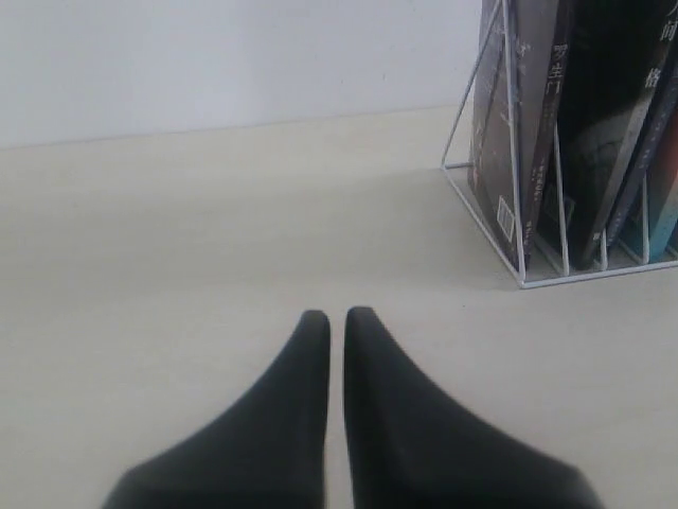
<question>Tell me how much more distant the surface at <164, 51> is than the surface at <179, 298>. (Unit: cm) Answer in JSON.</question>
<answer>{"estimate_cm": 19.6}</answer>
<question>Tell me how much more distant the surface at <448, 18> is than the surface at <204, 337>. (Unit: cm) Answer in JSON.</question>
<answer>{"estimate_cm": 25.4}</answer>
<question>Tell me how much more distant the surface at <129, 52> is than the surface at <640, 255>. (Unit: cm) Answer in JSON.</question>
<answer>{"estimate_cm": 19.7}</answer>
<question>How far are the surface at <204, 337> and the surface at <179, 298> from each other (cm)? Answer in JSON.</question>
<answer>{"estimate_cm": 5.4}</answer>
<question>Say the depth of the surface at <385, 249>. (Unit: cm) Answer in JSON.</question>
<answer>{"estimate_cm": 44.6}</answer>
